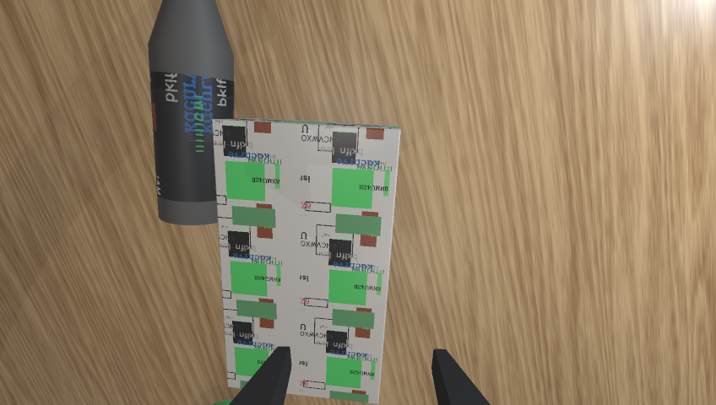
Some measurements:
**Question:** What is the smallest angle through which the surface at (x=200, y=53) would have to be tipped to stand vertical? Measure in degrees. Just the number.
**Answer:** 51

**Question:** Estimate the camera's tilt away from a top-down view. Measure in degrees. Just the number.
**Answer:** 15

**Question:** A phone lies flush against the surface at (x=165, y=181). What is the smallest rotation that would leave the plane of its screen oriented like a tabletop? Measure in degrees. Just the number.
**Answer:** 19

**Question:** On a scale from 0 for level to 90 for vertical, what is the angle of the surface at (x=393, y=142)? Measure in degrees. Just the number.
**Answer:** 0

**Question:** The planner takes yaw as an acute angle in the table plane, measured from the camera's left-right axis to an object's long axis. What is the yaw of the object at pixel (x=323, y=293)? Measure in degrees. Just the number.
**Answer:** 87

